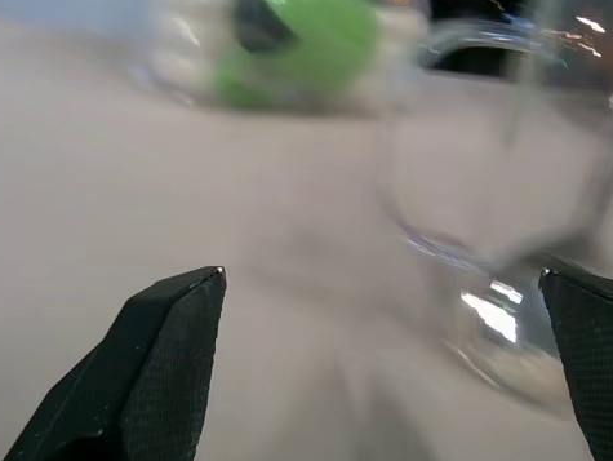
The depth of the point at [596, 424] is 8cm.
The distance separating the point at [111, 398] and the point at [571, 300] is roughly 8cm.
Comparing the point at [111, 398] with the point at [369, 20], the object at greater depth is the point at [369, 20].
